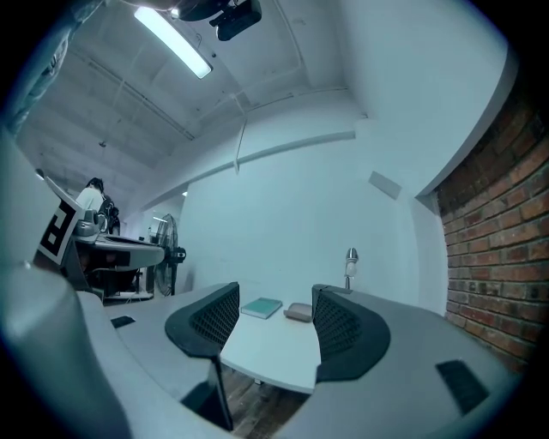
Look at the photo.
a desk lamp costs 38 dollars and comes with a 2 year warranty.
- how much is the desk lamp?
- the desk lamp costs 38 dollars.
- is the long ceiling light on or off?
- switched on
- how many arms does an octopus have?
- an octopus has eight arms.
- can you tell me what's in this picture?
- a fisheye view of a gripper's two dark jaws over a white table with a teal book-like item and a small brownish case, in a room with white walls, a brick wall and a person in the background.
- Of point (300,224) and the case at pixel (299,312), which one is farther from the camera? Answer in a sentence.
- Point (300,224) is more distant.
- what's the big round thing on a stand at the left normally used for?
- it's a fan, used for blowing air around to cool a room.
